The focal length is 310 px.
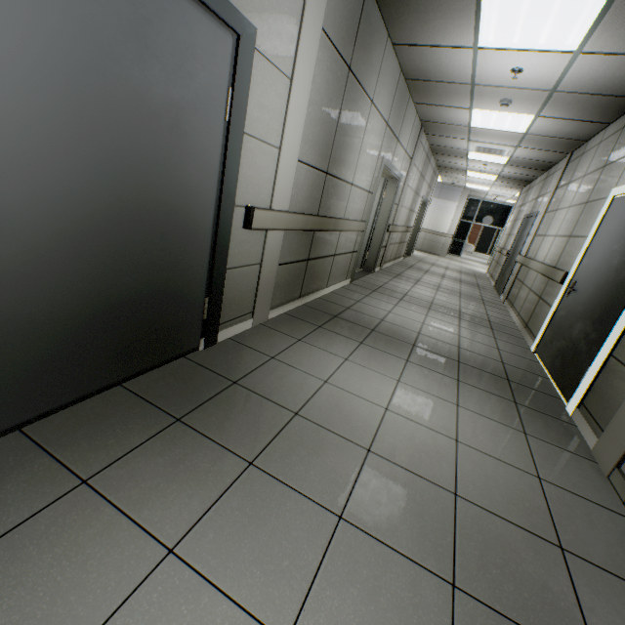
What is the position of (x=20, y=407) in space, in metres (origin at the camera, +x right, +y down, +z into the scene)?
(-1.35, 0.44, 1.45)

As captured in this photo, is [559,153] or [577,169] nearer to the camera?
[577,169]

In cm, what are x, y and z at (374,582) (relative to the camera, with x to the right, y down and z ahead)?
(24, 104, 121)

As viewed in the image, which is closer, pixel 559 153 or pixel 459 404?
pixel 459 404

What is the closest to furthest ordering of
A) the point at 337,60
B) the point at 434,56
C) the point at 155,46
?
1. the point at 155,46
2. the point at 337,60
3. the point at 434,56

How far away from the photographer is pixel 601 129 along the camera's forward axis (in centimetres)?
493

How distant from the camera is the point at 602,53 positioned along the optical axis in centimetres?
319

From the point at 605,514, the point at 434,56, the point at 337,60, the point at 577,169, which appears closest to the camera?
the point at 605,514

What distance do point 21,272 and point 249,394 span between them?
134 cm

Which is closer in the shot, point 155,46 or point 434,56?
point 155,46

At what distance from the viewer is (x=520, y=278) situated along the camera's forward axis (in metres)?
6.69

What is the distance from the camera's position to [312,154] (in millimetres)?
3111

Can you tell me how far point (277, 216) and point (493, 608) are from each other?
9.05 feet

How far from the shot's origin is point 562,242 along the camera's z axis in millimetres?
4875

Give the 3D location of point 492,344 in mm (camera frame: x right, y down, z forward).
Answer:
(2486, 438, 4312)

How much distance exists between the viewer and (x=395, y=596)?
1180 mm

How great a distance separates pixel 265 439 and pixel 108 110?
5.79 ft

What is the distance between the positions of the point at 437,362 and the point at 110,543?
9.84 feet

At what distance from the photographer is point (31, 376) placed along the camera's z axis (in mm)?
1446

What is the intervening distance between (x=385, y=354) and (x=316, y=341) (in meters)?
0.72

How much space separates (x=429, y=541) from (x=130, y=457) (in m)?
1.43

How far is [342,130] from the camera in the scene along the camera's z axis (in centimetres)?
351

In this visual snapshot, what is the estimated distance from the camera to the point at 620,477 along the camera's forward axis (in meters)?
2.01
